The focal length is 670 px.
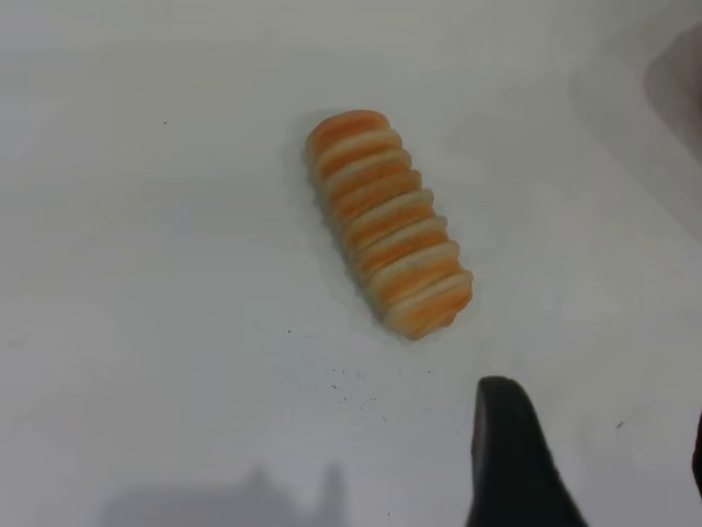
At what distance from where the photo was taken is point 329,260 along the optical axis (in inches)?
14.88

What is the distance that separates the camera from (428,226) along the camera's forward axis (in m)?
0.355

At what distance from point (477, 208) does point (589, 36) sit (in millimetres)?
177

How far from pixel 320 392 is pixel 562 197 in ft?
0.660

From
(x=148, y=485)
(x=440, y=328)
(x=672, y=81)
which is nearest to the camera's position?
(x=148, y=485)

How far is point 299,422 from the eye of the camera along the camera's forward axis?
340 mm

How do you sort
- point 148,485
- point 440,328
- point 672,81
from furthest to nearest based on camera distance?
point 672,81
point 440,328
point 148,485

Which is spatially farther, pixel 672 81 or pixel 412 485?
pixel 672 81

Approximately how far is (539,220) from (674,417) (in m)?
0.137

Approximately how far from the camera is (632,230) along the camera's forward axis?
429mm

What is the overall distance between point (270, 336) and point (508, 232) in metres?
0.159

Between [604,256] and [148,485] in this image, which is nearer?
[148,485]

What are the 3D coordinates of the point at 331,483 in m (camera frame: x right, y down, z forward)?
(-0.013, 0.105, 0.332)

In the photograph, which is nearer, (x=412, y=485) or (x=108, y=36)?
(x=412, y=485)

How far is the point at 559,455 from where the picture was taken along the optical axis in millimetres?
362

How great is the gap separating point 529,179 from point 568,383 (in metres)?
0.131

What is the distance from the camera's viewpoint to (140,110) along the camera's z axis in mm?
389

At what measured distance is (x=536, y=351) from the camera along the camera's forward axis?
38.3 centimetres

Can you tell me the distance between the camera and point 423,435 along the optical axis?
1.150 feet

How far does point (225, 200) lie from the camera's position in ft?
1.243

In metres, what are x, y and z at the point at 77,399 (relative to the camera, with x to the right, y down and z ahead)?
(-0.134, 0.061, 0.324)

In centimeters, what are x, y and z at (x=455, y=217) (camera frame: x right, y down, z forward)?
(5.9, -3.2, 40.5)

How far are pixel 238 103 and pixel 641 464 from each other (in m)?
0.307
